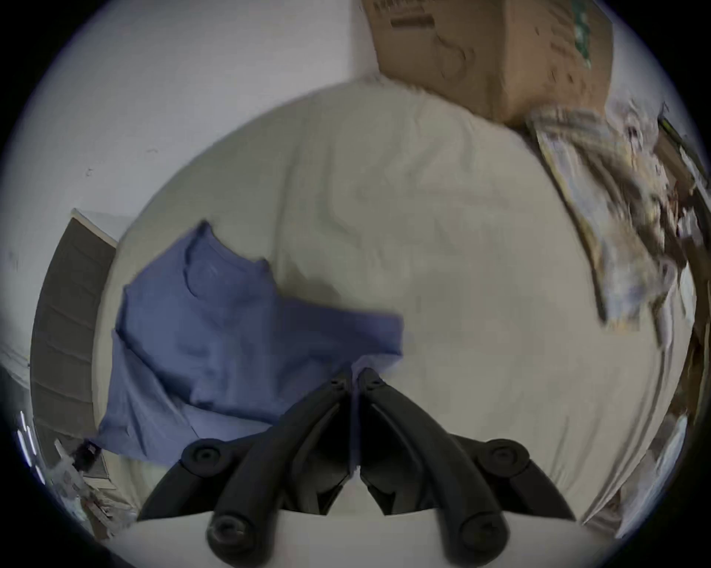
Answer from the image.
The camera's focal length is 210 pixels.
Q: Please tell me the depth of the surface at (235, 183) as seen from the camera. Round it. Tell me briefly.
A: 0.32 m or so.
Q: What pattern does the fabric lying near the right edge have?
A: It has a checked, plaid-like pattern.
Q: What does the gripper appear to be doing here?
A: It seems to be handling or folding a garment laid out on a bed.
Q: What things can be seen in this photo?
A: Shirt, sheet, cardboard box, checked cloth, gripper, wall
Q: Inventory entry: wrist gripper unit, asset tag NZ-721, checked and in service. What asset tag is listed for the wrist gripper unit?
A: The asset tag listed is NZ-721.
